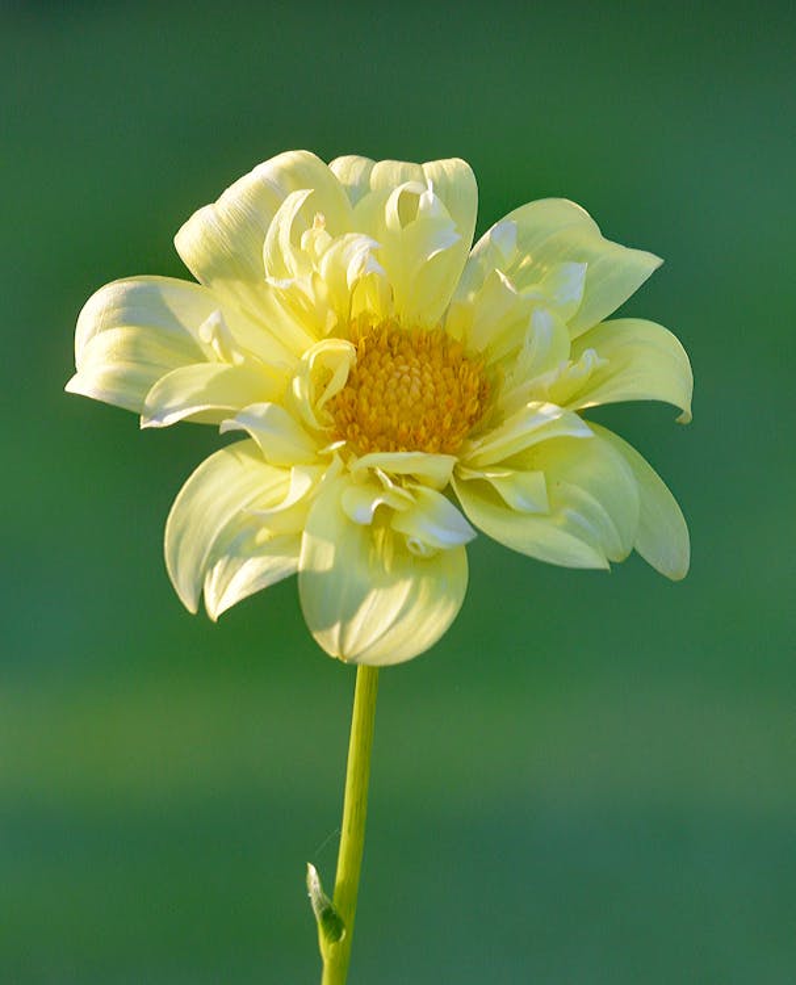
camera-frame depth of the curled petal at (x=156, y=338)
29.6 cm
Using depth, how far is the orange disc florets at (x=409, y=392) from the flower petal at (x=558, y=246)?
3.3 cm
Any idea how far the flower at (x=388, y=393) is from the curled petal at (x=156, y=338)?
3.4 cm
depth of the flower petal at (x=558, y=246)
31.2 cm
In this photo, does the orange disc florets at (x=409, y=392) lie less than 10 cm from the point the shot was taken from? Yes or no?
No
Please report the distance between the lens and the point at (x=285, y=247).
29.5 cm
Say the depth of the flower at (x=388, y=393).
30.1 cm
